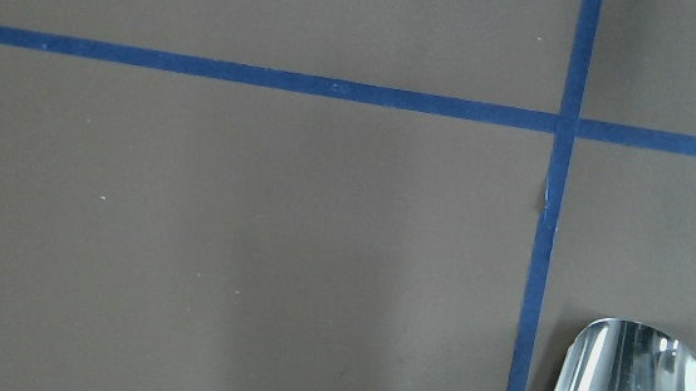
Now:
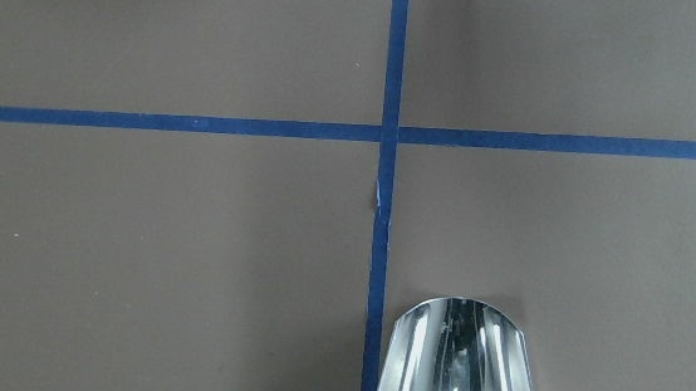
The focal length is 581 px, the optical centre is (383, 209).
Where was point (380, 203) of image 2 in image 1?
[547, 204]
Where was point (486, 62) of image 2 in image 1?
[692, 53]
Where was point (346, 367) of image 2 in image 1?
[489, 383]
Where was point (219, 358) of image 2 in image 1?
[342, 361]
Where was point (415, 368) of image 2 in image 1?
out of view
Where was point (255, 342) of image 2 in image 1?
[387, 347]
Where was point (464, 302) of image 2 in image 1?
[639, 327]
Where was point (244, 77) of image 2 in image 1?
[398, 38]
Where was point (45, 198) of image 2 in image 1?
[142, 157]
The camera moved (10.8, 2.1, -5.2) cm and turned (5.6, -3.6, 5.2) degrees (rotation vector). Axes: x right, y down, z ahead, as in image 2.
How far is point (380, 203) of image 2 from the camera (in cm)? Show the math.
In image 1: (547, 204)
Lens distortion: small
Corrected for the turn = (547, 204) rotated by (-5.6, 3.6, -5.2) degrees = (589, 244)
Parallax in x = 589 - 380 = 209 px
Pixels from centre = 589 - 383 = 206 px
Depth = (focal length * move right - pixels from centre * move ahead) / parallax = (581 * 10.8 - 206 * (-5.2)) / 209 = (6274.8 - (-1071.2)) / 209 = 7346 / 209 = 35.1 cm
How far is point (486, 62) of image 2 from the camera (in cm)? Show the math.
In image 1: (692, 53)
Lens distortion: small
Corrected for the turn = (692, 53) rotated by (-5.6, 3.6, -5.2) degrees = (719, 79)
Parallax in x = 719 - 486 = 233 px
Pixels from centre = 719 - 383 = 336 px
Depth = (focal length * move right - pixels from centre * move ahead) / parallax = (581 * 10.8 - 336 * (-5.2)) / 233 = (6274.8 - (-1747.2)) / 233 = 8022 / 233 = 34.4 cm
